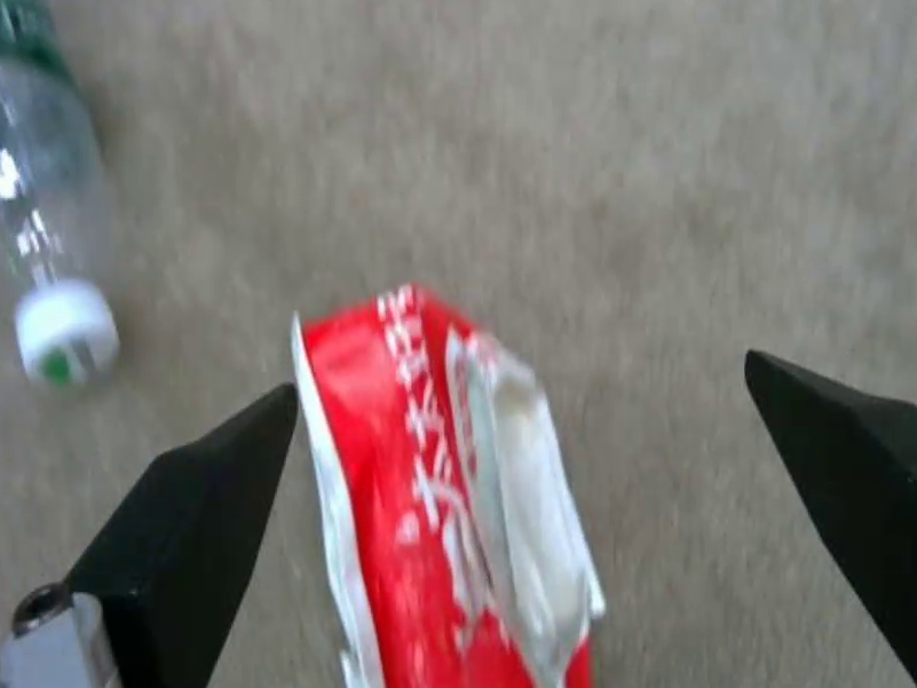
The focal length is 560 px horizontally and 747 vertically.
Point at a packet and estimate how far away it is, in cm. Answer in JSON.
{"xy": [450, 511], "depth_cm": 20.5}
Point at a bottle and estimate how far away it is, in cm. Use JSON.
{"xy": [10, 166], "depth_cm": 23.5}
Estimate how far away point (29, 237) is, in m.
0.242
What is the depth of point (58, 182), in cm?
24.8
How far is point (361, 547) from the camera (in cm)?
20.3
